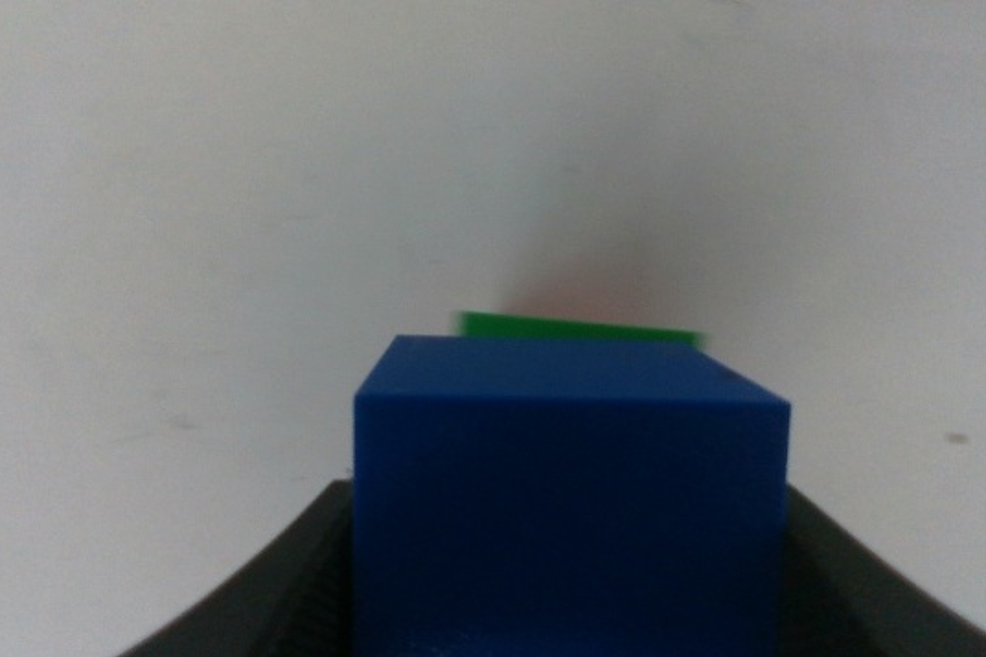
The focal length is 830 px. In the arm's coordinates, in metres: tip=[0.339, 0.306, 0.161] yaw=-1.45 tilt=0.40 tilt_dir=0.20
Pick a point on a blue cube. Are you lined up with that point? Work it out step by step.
Blue cube: pixel (569, 499)
Going straight down, the gripper lands at: (550, 551)
Error right in the picture ≈ 0.002 m
Error up in the picture ≈ 0.008 m
Picture right, in the arm's axes = (cos(yaw), sin(yaw)) = (cos(-1.45), sin(-1.45)) = (0.121, -0.993)
Picture up, in the arm's axes = (-sin(yaw), cos(yaw)) = (0.993, 0.121)
Move = error right * picture right + error up * picture up = 0.002 * (0.121, -0.993) + 0.008 * (0.993, 0.121) = (0.008, -0.001) m
Goal = tip + move = (0.339, 0.306) + (0.008, -0.001) = (0.347, 0.305) m
Length of the move = sqrt(0.008^2 + (-0.001)^2) = 0.008 m
Lined up (within 0.02 m)? 0.008 < 0.02, so yes
